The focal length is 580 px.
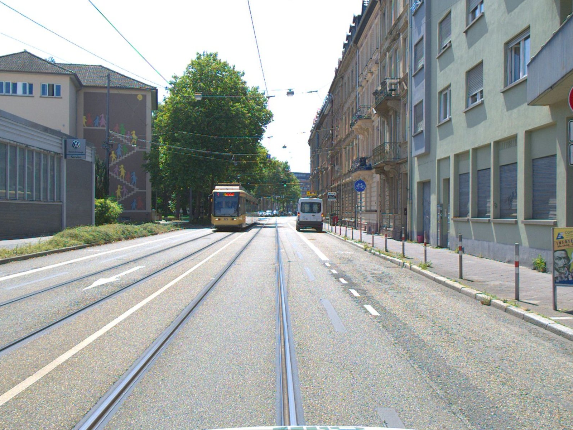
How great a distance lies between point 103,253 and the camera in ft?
68.2

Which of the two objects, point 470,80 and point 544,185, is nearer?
point 544,185

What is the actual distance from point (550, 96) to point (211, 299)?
352 inches

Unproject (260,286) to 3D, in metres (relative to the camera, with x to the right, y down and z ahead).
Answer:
(-0.54, 1.43, 12.12)

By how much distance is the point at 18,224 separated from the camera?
2981cm

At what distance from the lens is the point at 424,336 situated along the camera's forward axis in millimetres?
7461

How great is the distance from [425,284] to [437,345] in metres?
6.47

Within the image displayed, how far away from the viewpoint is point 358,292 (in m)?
11.5

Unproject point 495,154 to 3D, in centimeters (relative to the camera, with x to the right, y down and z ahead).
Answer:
(652, -181, 1804)

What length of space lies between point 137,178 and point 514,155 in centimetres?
5129

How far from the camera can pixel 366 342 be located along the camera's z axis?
6874 mm

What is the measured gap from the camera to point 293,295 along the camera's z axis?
10.7m

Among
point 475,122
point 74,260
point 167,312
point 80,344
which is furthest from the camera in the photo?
point 475,122

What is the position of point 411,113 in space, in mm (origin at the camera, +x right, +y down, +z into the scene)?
(6055, -4694, 27938)

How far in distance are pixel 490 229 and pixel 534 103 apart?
17.5 feet

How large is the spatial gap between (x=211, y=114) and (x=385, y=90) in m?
27.1

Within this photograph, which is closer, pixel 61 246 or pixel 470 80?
pixel 470 80

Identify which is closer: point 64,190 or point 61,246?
point 61,246

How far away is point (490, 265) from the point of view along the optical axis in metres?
16.2

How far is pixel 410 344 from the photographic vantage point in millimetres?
6920

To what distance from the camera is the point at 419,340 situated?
23.7ft

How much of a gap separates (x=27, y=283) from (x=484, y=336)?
940 centimetres

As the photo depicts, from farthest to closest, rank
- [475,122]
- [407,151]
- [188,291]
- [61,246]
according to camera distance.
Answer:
[407,151]
[61,246]
[475,122]
[188,291]
